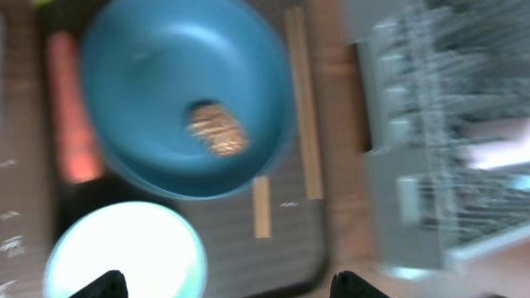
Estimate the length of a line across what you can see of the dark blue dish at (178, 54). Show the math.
True span ~ 19.7 cm
Opposite edges: (86, 99), (293, 99)
Span in the image = 293 - 86 = 207 px
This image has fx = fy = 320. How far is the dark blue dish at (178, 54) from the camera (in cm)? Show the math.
Depth = focal length * true span / span in the image = 320 * 19.7 / 207 = 30.5 cm
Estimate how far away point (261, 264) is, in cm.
35.3
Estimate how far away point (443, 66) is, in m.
0.471
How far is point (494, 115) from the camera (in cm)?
51.0
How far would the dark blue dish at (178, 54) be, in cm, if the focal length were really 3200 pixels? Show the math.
Depth = focal length * true span / span in the image = 3200 * 19.7 / 207 = 304.5 cm
